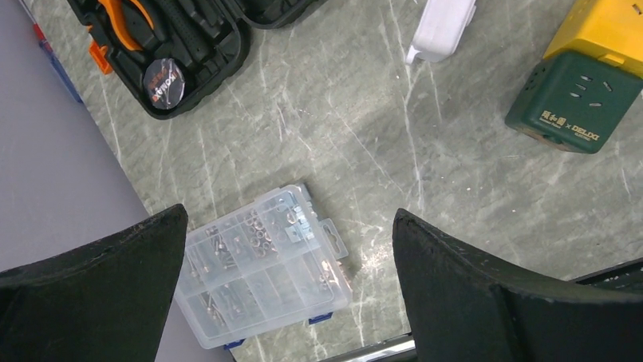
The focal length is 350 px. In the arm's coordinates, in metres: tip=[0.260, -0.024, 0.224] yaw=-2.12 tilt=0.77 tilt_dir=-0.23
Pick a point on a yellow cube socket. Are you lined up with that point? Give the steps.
Yellow cube socket: pixel (599, 32)
Where the gripper would land if it went straight down: (359, 157)
Gap right in the picture ≈ 0.164 m
Gap up in the picture ≈ 0.099 m
Picture right, in the arm's axes = (cos(yaw), sin(yaw)) = (cos(-2.12), sin(-2.12)) = (-0.522, -0.853)
Picture up, in the arm's axes = (-sin(yaw), cos(yaw)) = (0.853, -0.522)
Move = gap right × picture right + gap up × picture up = 0.164 × (-0.522, -0.853) + 0.099 × (0.853, -0.522) = (-0.001, -0.192) m
New position = tip + move = (0.260, -0.024) + (-0.001, -0.192) = (0.259, -0.216) m
Distance to move = √((-0.001)² + (-0.192)²) = 0.192 m
Lined up (within 0.02 m)? 0.192 ≥ 0.02, so no
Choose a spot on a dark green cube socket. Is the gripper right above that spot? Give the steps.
Dark green cube socket: pixel (576, 98)
Where the gripper would land if it went straight down: (359, 157)
Gap right in the picture ≈ 0.158 m
Gap up in the picture ≈ 0.056 m
Picture right, in the arm's axes = (cos(yaw), sin(yaw)) = (cos(-2.12), sin(-2.12)) = (-0.522, -0.853)
Picture up, in the arm's axes = (-sin(yaw), cos(yaw)) = (0.853, -0.522)
Move = gap right × picture right + gap up × picture up = 0.158 × (-0.522, -0.853) + 0.056 × (0.853, -0.522) = (-0.035, -0.164) m
New position = tip + move = (0.260, -0.024) + (-0.035, -0.164) = (0.225, -0.188) m
Distance to move = √((-0.035)² + (-0.164)²) = 0.168 m
Lined up (within 0.02 m)? 0.168 ≥ 0.02, so no
